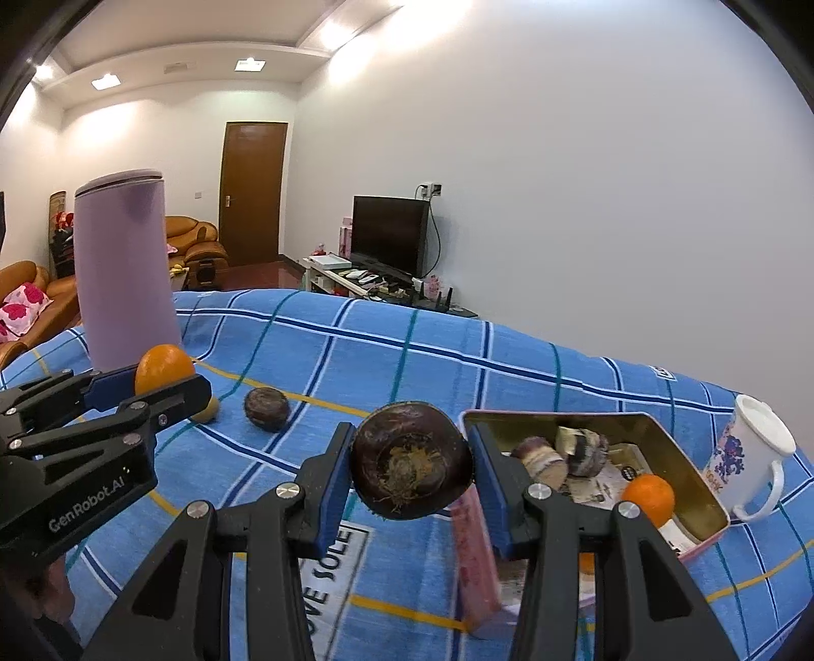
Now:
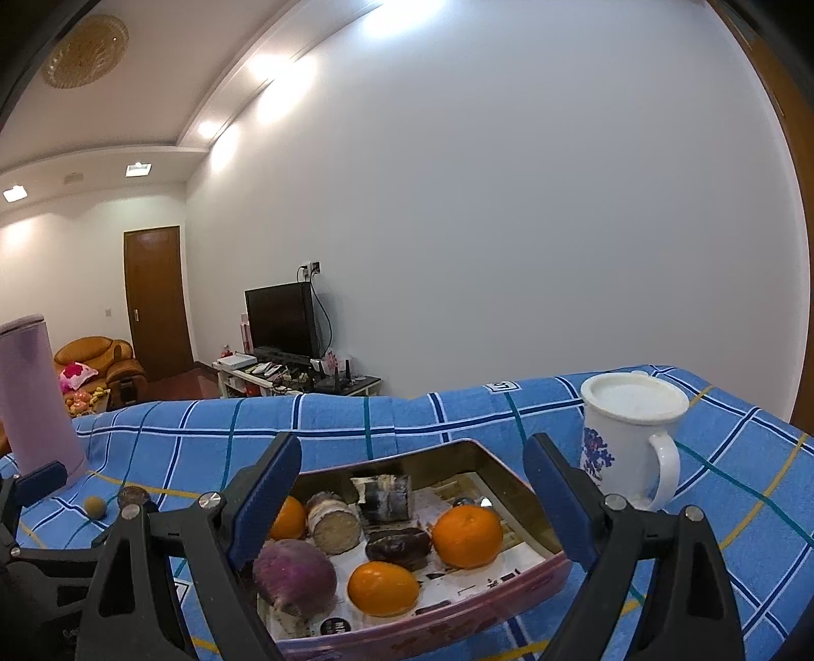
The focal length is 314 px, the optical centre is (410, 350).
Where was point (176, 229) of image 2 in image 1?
[284, 126]
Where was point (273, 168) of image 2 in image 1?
[405, 84]
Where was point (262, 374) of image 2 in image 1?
[357, 280]
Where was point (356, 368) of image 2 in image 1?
[456, 298]
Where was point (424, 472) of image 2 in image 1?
[605, 434]
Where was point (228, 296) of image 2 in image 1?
[332, 198]
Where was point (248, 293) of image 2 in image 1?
[358, 198]
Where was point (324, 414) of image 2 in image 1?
[516, 350]
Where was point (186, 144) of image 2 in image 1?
[307, 47]
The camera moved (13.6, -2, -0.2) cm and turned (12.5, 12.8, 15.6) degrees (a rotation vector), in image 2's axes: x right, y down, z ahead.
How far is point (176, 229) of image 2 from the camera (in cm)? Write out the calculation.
In image 1: (284, 126)
Lens distortion: too large to triangulate
Depth ≈ 326.6 cm
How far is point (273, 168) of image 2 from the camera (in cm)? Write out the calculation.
In image 1: (405, 84)
Lens distortion: too large to triangulate
Depth ≈ 188.8 cm
